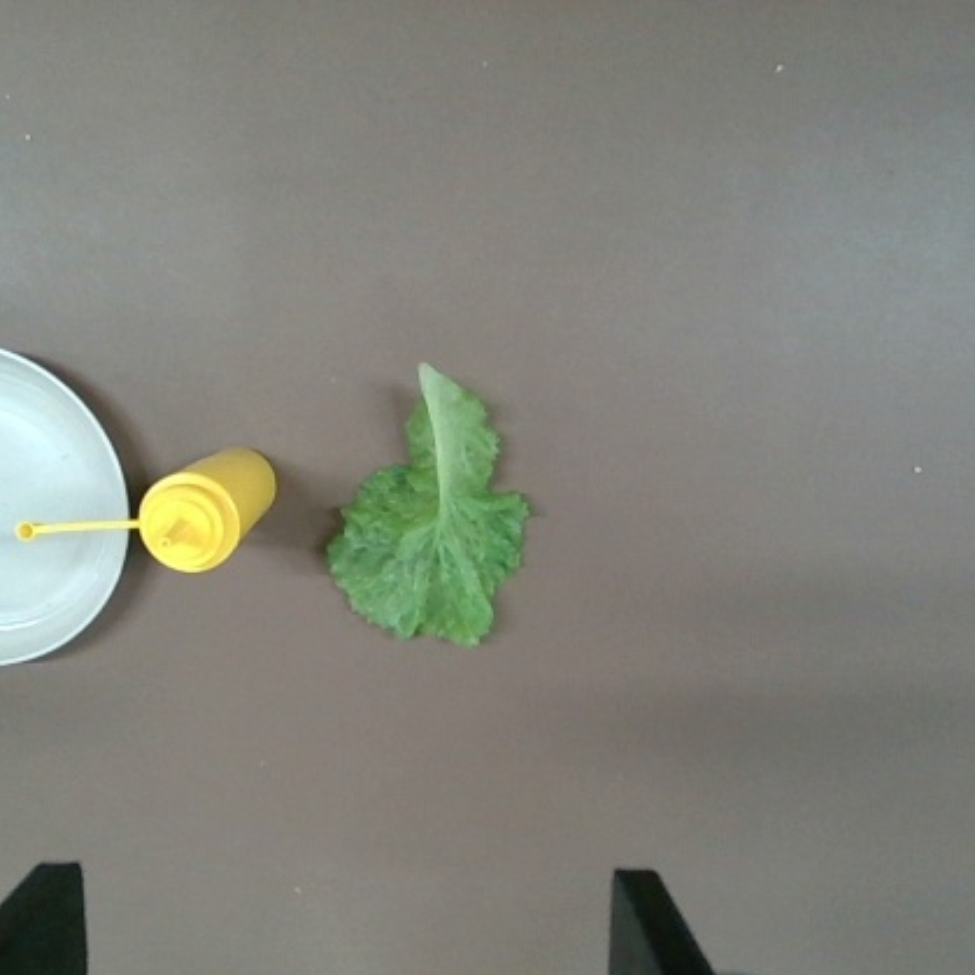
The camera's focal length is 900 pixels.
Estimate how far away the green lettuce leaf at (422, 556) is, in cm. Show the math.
Physical size ≈ 13.9 cm
Opposite edges: (385, 627), (491, 428)
Apparent size = sqrt((491 - 385)^2 + (627 - 428)^2) = 225 px
Depth = focal length * physical size / apparent size = 900 * 13.9 / 225 = 55.6 cm
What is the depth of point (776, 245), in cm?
52.4
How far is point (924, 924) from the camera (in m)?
0.616
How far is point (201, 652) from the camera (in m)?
0.583
